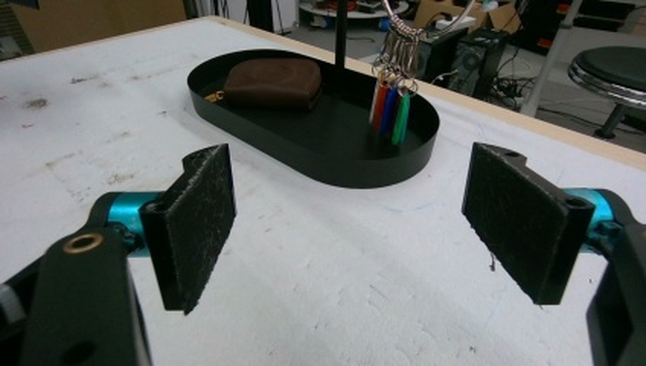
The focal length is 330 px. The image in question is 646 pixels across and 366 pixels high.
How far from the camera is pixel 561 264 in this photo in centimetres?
7.1

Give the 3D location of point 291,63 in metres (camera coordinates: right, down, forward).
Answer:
(-0.037, -0.144, 0.400)

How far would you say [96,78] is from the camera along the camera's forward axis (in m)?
0.442

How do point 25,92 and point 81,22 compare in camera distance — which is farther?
point 81,22

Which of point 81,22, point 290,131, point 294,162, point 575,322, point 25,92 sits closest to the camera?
point 575,322

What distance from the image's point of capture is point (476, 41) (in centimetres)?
151.3

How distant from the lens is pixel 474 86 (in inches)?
62.66

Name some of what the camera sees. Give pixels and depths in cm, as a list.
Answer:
- tags (390, 104): 29.5 cm

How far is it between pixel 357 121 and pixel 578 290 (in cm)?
23.7

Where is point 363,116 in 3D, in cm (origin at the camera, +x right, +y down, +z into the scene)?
(4.5, -7.3, 36.5)

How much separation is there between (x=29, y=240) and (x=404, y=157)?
11.04 inches

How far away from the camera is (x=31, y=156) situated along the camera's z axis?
307 millimetres

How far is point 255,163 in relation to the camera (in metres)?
0.302

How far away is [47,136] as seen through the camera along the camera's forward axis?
33.5 cm

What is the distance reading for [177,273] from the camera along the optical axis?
75 mm

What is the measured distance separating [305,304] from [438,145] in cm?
20.9

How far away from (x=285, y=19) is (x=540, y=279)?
259.5cm

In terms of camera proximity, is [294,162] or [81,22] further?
[81,22]
